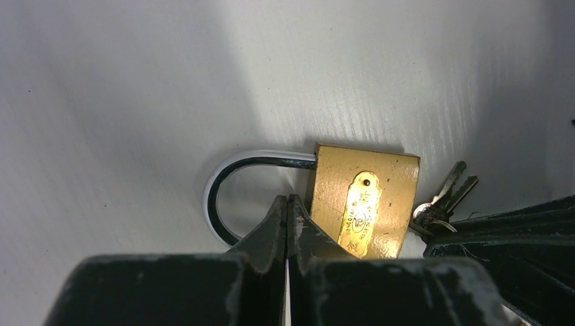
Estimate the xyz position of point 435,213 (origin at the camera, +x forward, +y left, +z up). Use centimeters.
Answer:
(15.6, -7.7, -2.6)

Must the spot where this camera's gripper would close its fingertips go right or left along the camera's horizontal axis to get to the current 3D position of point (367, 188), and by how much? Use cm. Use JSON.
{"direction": "right", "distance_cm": 3.7}

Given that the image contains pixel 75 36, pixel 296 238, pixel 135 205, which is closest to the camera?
pixel 296 238

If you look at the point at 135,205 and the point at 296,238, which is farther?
the point at 135,205

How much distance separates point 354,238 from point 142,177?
0.344ft

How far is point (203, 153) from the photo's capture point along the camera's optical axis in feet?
0.458

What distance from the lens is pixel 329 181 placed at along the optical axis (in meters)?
0.132

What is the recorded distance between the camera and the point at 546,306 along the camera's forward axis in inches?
4.72

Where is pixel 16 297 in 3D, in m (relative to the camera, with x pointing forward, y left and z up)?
(0.149, 0.141, -0.068)

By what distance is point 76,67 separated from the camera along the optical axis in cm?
12.5

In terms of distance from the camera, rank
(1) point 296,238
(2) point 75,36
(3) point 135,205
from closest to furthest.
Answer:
(1) point 296,238 < (2) point 75,36 < (3) point 135,205

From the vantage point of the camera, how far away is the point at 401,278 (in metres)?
0.032

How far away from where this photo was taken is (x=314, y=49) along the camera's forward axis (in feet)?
0.434

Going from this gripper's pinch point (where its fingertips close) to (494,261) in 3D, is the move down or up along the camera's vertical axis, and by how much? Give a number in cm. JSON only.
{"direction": "down", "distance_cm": 2.4}

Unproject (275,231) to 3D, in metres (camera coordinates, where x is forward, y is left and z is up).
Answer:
(0.096, 0.005, -0.022)

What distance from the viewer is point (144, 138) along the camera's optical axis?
0.443 feet

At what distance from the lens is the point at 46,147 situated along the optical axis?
0.433 ft

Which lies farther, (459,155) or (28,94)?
(459,155)

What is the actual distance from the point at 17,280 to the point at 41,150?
7.1cm

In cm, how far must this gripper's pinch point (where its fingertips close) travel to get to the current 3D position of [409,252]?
7.6

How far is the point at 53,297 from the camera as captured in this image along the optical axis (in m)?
0.151

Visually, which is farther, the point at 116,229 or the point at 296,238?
the point at 116,229

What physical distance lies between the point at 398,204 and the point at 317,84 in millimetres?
67

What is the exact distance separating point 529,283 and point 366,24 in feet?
0.429

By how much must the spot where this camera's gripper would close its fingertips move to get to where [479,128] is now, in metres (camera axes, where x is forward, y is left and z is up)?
(0.000, -0.098, 0.037)

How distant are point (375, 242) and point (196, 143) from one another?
0.317 ft

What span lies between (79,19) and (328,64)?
0.350ft
